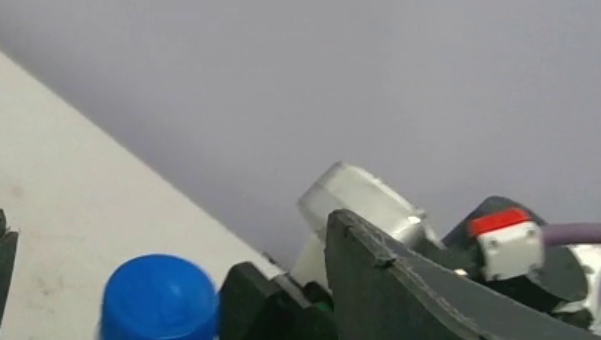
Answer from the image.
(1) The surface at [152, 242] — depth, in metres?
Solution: 0.722 m
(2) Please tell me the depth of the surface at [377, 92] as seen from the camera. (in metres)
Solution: 0.767 m
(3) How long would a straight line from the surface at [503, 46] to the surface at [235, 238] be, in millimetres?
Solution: 379 mm
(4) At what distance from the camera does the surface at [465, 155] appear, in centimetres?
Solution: 77.5 cm
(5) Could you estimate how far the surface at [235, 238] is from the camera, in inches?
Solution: 32.2 in
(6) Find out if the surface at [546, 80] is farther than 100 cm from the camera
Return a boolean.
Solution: False
